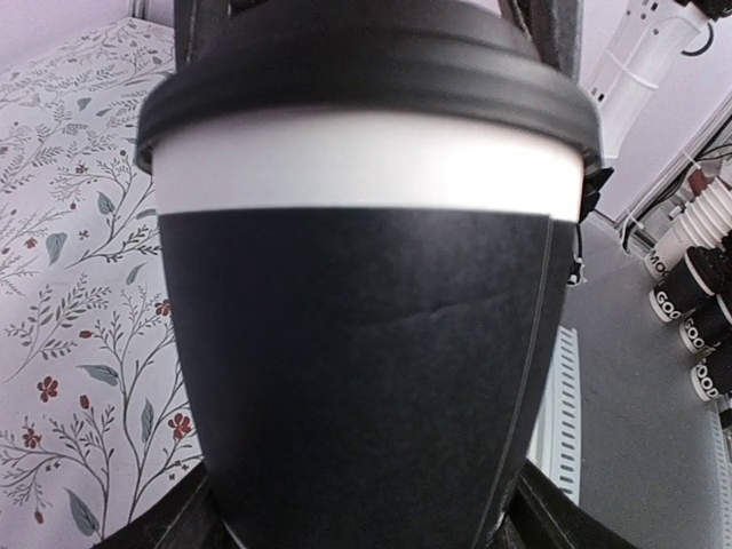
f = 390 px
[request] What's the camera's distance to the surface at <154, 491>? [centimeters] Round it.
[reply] 18
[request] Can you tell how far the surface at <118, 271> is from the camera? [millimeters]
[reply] 260
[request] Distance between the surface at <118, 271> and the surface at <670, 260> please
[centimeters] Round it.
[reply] 77
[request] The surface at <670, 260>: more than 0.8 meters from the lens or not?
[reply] No.
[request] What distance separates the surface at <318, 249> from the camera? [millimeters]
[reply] 43
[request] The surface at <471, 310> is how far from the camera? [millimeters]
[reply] 46
